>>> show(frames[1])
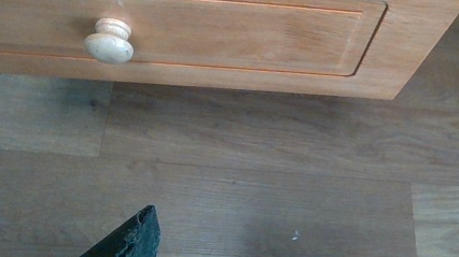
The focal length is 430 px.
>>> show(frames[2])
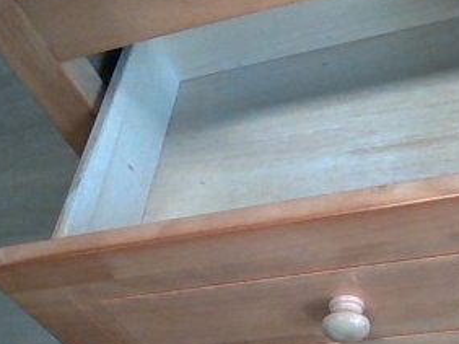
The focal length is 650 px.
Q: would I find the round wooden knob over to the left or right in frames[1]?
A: Left.
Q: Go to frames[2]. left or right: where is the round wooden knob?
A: Right.
